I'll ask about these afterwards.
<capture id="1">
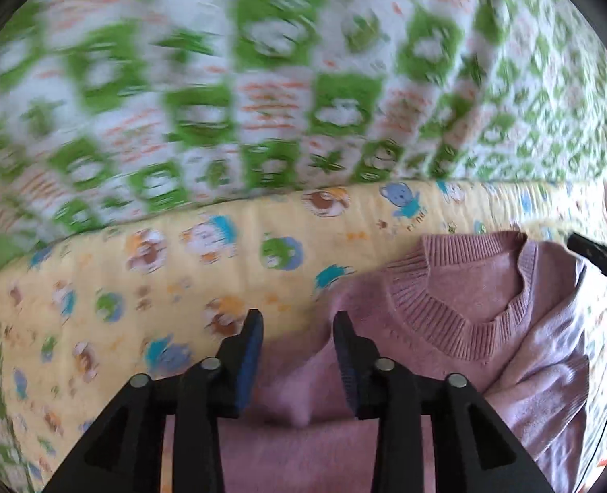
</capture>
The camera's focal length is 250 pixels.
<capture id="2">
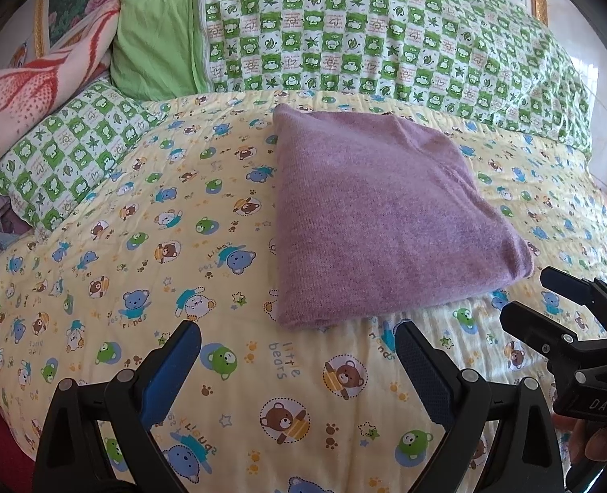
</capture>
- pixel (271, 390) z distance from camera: 5.6 in
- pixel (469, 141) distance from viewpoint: 15.1 in
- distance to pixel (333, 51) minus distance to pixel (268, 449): 10.6 in
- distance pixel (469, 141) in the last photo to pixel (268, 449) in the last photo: 21.9 in
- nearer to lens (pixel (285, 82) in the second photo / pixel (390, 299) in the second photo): Pixel (390, 299) in the second photo
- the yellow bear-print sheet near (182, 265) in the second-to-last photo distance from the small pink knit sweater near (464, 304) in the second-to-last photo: 8.7 in
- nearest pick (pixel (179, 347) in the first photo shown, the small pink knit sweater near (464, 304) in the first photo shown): Pixel (179, 347) in the first photo shown
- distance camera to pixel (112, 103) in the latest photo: 12.7 in
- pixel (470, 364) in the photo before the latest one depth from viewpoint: 5.9 in
